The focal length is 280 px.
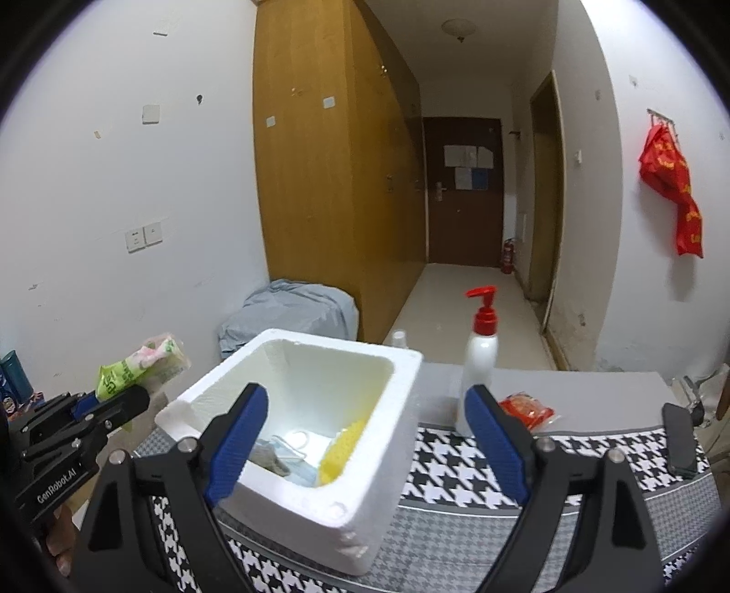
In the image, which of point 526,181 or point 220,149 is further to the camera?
point 526,181

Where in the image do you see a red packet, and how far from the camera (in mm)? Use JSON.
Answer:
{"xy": [525, 408], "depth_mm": 335}

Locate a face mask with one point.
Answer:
[291,449]

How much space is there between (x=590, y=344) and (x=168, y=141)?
2.214 metres

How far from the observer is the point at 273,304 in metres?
1.410

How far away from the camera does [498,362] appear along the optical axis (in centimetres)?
168.3

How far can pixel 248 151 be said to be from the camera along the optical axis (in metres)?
1.275

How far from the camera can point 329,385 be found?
28.6 centimetres

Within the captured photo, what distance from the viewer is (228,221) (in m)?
1.256

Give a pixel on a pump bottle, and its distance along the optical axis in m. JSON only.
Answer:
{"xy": [479, 360], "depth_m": 0.290}

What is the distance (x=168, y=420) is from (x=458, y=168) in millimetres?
3844

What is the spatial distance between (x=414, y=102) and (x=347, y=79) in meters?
2.118

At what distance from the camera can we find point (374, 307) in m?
1.756

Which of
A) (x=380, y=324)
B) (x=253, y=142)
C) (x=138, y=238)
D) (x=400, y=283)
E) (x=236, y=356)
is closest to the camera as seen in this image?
(x=236, y=356)

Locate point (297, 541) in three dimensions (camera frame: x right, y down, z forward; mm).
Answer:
(-53, 179, 157)

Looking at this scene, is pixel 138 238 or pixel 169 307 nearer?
pixel 138 238

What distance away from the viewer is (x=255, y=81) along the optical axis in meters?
1.121

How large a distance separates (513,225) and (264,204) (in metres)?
3.140

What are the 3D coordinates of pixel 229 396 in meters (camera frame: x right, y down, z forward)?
(-0.130, 0.082, 0.235)

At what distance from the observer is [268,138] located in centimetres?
126.5
